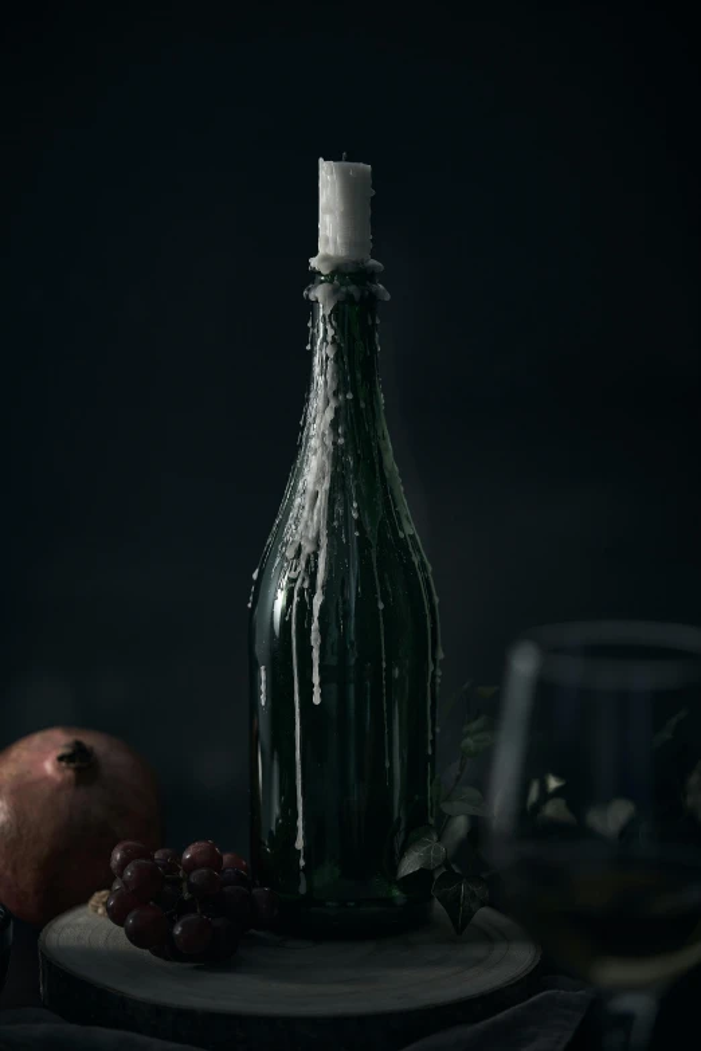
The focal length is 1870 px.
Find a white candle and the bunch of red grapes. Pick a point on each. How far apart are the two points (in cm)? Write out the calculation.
White candle: pixel (343, 215), depth ≈ 85.1 cm
Bunch of red grapes: pixel (185, 901), depth ≈ 82.1 cm
Gap in the image plane ≈ 31.4 cm
Depth gap = 85.1 − 82.1 = 3.0 cm
Straight-line distance = √(gap in the image plane² + depth gap²) = √(31.4² + 3.0²) = 31.5 cm
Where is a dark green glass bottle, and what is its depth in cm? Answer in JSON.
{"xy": [341, 653], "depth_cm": 84.7}
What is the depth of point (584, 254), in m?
0.99
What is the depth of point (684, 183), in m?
0.98
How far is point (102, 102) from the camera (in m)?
1.03
